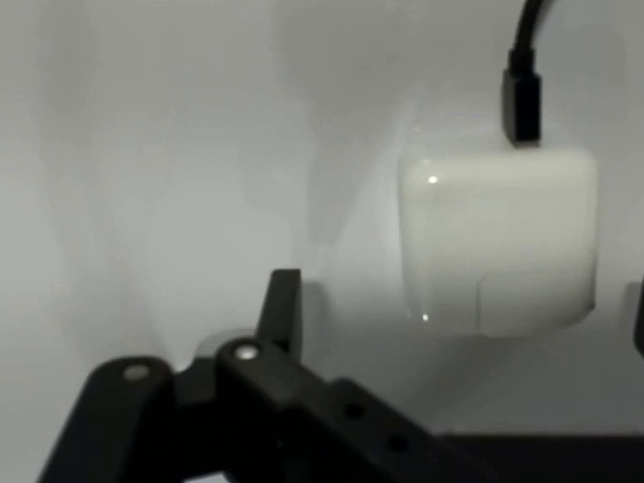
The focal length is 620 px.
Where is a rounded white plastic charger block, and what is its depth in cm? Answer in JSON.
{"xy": [500, 241], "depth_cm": 14.7}
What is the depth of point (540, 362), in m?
0.192
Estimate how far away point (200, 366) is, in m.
0.118
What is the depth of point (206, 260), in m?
0.182
